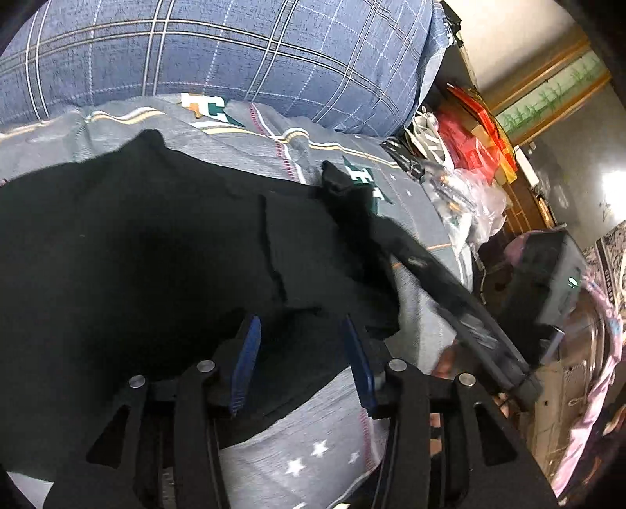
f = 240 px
Measured from the camera, the point at <243, 201> is 7 inches away.
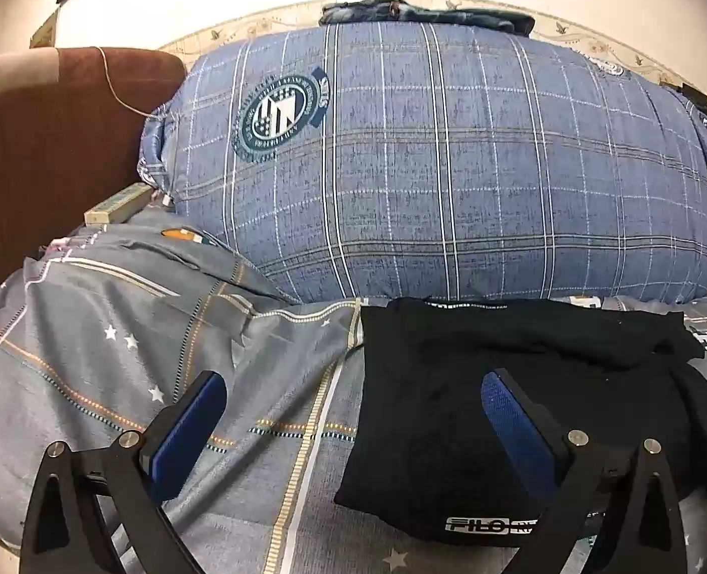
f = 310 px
Measured from the camera, the point at <327, 245> is 16 inches away.
